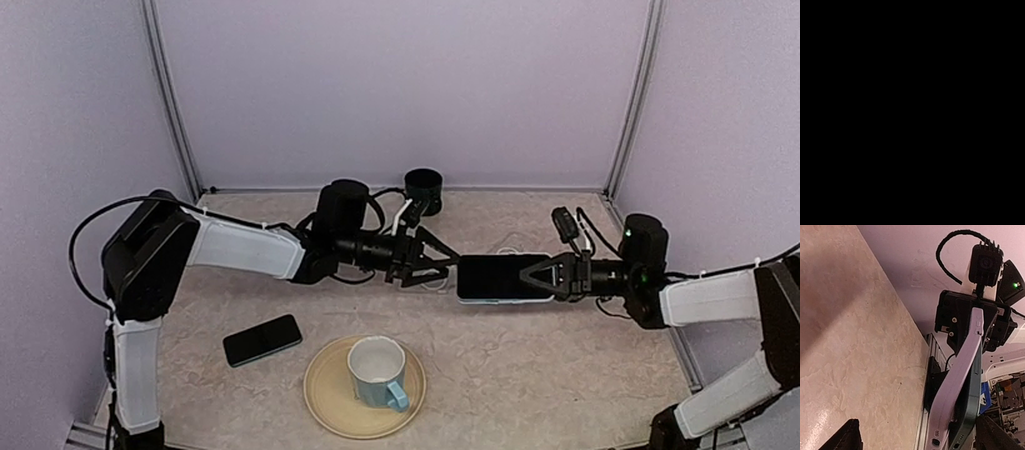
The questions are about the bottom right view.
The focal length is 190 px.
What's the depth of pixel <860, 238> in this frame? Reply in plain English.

Approximately 44.3 cm.

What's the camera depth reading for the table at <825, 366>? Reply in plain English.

24.1 cm from the camera.

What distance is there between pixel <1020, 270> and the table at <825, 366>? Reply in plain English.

My estimate is 60.0 cm.

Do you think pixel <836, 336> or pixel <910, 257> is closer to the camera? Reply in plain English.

Going with pixel <836, 336>.

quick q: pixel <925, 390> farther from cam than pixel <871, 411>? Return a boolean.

true

